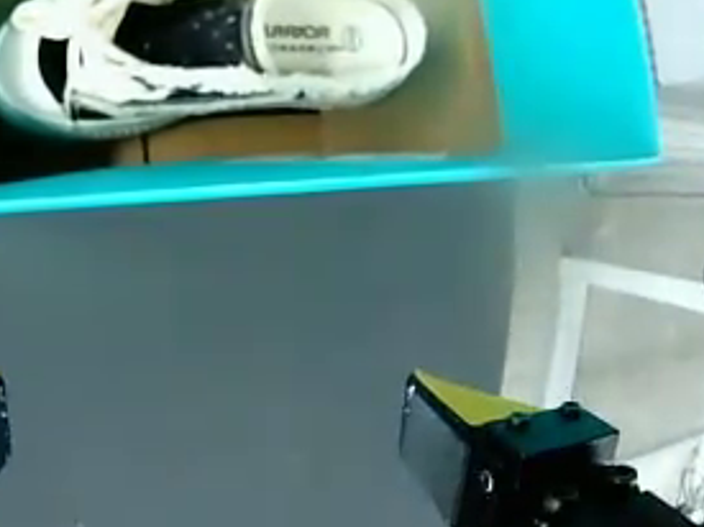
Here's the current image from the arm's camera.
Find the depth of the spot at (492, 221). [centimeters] 38.9 cm
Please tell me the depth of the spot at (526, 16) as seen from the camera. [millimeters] 319 mm
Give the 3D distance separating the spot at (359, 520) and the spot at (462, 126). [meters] 0.306 m
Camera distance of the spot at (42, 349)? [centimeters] 31.7 cm
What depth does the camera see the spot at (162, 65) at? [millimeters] 247 mm
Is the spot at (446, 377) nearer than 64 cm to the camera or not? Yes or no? Yes
